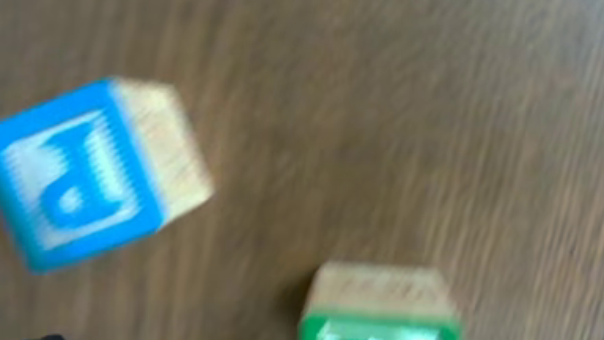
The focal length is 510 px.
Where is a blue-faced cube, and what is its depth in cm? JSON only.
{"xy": [92, 159], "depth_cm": 9.9}
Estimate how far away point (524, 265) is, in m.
0.13
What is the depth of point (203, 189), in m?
0.13
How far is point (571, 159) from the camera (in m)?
0.12
